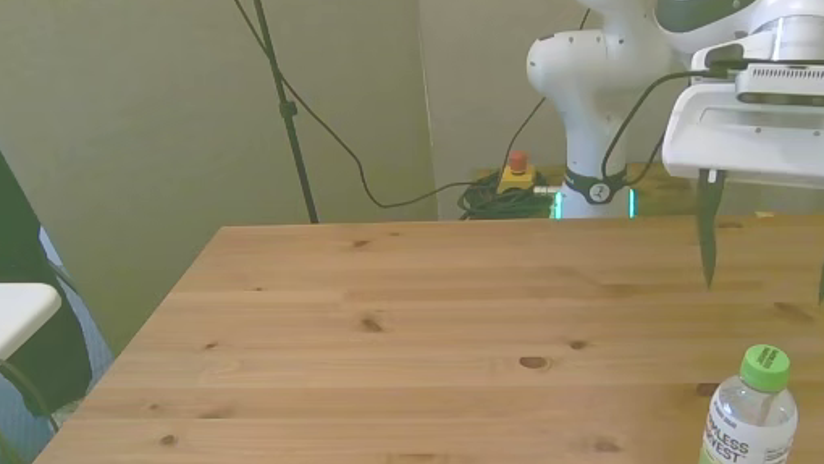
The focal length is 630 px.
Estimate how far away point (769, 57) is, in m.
0.52
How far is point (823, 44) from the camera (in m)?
0.51
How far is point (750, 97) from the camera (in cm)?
53.7
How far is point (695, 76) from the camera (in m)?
0.55
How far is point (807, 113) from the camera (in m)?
0.52
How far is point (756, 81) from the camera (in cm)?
54.0
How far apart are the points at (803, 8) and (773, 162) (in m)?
0.13
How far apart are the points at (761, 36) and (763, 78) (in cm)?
3.6
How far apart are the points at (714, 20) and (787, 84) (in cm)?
9.6
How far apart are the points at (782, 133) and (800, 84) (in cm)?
4.0
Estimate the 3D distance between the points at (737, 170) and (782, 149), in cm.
4.6
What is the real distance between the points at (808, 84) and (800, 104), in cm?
1.6
